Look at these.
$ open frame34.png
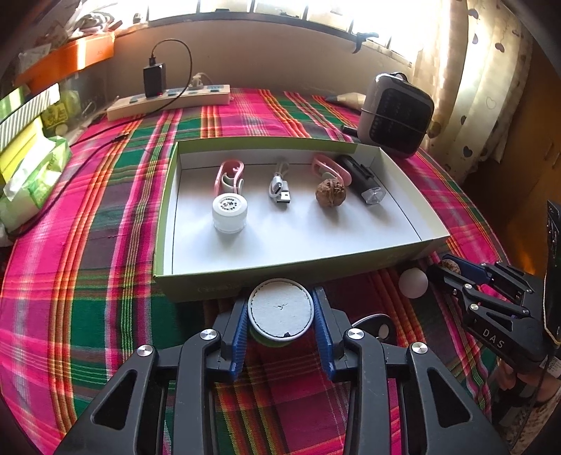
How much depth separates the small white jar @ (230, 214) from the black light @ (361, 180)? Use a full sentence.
Along the optical axis, the black light @ (361, 180) is offset behind the small white jar @ (230, 214) by 5.9 centimeters.

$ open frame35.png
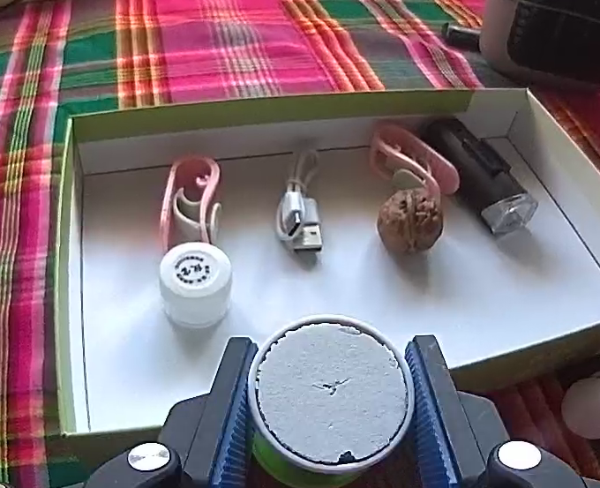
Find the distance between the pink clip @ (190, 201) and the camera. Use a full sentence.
The distance between the lens and the pink clip @ (190, 201) is 22.4 centimeters.

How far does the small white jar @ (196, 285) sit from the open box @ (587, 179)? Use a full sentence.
A string stretched from the open box @ (587, 179) to the small white jar @ (196, 285) would measure 19.3 centimeters.

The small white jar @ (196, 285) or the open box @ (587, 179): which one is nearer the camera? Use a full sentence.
Of the small white jar @ (196, 285) and the open box @ (587, 179), the lower depth value goes to the small white jar.

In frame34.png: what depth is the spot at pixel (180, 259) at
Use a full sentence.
The depth of the spot at pixel (180, 259) is 14.1 centimeters.

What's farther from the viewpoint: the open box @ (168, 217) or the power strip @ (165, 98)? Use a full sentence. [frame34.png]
Of the open box @ (168, 217) and the power strip @ (165, 98), the camera is farther from the power strip.

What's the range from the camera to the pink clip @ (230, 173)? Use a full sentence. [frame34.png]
The camera is separated from the pink clip @ (230, 173) by 19.0 centimeters.

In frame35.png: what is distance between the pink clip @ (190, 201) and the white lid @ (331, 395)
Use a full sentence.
The pink clip @ (190, 201) and the white lid @ (331, 395) sit about 14.0 centimeters from each other.

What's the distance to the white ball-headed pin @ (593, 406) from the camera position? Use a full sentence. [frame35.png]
The camera sees the white ball-headed pin @ (593, 406) at a depth of 17.3 centimeters.

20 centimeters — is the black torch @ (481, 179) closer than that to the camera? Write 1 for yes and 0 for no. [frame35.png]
0

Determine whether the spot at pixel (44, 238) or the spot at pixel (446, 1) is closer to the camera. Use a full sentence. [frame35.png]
Out of the spot at pixel (44, 238) and the spot at pixel (446, 1), closest to the camera is the spot at pixel (44, 238).

